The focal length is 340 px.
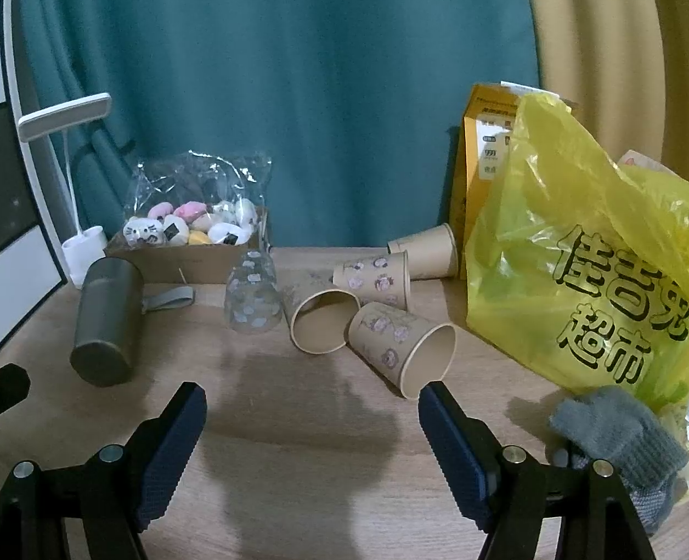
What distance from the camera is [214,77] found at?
0.398 m

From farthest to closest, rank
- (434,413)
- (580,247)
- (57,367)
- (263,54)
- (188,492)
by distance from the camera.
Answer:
(263,54)
(57,367)
(580,247)
(188,492)
(434,413)

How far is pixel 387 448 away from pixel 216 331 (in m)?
0.236

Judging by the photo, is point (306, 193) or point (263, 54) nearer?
point (263, 54)

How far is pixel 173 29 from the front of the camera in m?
0.343

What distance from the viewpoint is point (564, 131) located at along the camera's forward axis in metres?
0.217

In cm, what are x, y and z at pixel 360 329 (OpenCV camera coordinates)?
(1.5, 4.5, 30.2)

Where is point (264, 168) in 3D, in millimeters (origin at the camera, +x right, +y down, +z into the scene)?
(-119, -171, 488)

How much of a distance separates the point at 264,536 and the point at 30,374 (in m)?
0.377

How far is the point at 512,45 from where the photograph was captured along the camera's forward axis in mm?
344

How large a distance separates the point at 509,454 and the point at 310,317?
0.912 feet

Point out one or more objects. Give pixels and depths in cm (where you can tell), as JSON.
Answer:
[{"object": "grey glove", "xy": [618, 435]}, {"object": "grey metal tumbler", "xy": [107, 322], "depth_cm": 27.9}, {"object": "wooden table", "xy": [317, 462], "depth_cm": 23.4}, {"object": "white desk lamp", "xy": [67, 176]}, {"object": "clear glass cup", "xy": [253, 295]}, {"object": "yellow plastic bag", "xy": [602, 286], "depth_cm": 25.1}]

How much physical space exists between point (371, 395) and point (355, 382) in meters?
0.021

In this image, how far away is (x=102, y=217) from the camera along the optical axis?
500 millimetres

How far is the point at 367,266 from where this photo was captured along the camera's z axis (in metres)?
0.368

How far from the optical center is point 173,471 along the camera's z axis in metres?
0.074

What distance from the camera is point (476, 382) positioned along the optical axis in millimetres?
294

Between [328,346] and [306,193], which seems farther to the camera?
[306,193]
